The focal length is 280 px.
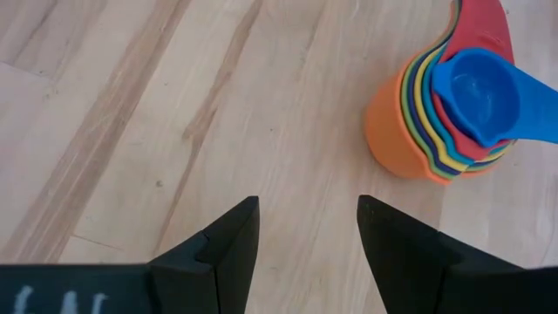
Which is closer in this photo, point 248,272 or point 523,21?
point 248,272

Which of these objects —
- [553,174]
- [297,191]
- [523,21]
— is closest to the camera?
[297,191]

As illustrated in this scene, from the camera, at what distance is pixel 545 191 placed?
0.245 meters

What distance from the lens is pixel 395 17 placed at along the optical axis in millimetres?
242

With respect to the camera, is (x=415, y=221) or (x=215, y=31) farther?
(x=215, y=31)

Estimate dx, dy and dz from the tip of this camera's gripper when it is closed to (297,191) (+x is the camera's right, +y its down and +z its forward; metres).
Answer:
(0.002, 0.003, 0.083)

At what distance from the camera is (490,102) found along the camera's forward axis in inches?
6.05

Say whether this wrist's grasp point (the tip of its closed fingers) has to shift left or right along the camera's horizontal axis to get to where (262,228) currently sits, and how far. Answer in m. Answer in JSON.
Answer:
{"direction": "left", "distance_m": 0.022}

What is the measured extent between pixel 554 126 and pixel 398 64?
113 millimetres

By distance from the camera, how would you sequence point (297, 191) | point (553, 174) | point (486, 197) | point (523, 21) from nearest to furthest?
point (297, 191)
point (486, 197)
point (553, 174)
point (523, 21)

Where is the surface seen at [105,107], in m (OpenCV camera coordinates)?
(-0.109, -0.032, 0.174)

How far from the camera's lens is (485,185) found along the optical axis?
0.231m

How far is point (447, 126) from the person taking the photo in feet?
0.488

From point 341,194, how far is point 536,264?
0.589 feet

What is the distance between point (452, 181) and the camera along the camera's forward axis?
0.736ft

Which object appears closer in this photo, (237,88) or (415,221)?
(415,221)

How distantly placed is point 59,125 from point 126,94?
0.042m

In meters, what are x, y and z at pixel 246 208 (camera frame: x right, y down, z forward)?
(-0.011, 0.016, 0.092)

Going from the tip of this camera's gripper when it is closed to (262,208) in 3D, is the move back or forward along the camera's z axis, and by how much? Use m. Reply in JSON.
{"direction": "forward", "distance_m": 0.075}

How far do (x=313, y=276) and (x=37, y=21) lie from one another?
23.9cm

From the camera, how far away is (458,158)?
0.153 metres

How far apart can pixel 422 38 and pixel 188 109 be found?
208 millimetres

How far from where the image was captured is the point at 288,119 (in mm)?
201

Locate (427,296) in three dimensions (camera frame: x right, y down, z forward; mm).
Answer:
(34, 31, 63)

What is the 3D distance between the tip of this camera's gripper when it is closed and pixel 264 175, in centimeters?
8.3

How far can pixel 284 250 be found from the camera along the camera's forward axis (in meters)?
0.183

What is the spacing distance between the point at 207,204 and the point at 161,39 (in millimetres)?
116
